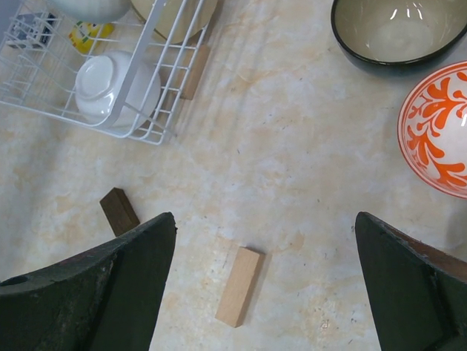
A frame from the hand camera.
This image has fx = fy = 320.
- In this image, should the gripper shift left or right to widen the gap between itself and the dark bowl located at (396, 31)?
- Left
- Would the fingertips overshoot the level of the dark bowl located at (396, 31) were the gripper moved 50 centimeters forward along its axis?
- Yes
